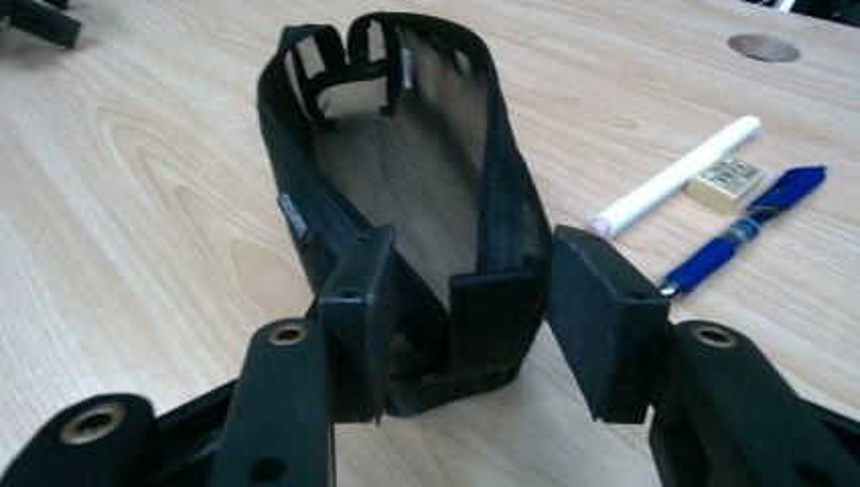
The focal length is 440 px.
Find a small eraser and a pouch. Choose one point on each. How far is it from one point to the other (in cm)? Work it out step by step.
Small eraser: pixel (725, 181), depth ≈ 21.9 cm
Pouch: pixel (404, 173), depth ≈ 24.5 cm
Offset across the image ≈ 16.2 cm
Depth offset = 24.5 - 21.9 = 2.6 cm
Total distance = sqrt(offset across the image^2 + depth offset^2) = sqrt(16.2^2 + 2.6^2) = 16.4 cm
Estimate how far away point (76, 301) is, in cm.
19.3
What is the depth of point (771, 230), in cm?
21.5
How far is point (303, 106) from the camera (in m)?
0.259
